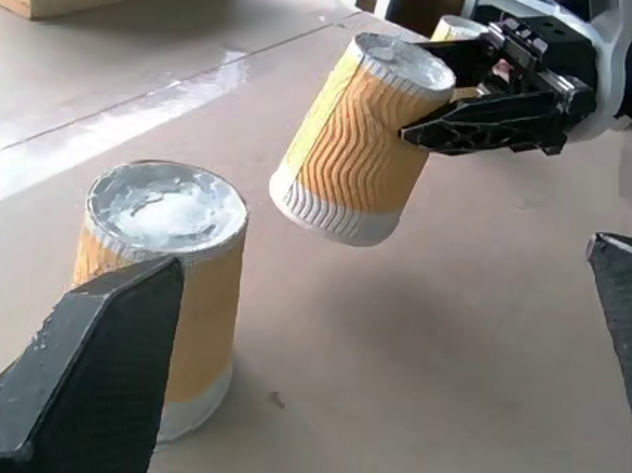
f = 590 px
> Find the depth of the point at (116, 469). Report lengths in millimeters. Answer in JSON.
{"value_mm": 73}
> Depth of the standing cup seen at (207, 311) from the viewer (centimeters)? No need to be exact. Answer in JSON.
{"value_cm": 20}
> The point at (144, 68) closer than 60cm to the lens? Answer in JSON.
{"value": true}
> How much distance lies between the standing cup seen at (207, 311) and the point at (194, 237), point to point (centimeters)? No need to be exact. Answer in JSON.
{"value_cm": 3}
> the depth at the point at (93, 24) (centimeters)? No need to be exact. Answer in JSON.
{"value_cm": 49}
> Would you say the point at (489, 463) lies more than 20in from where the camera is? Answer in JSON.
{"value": false}
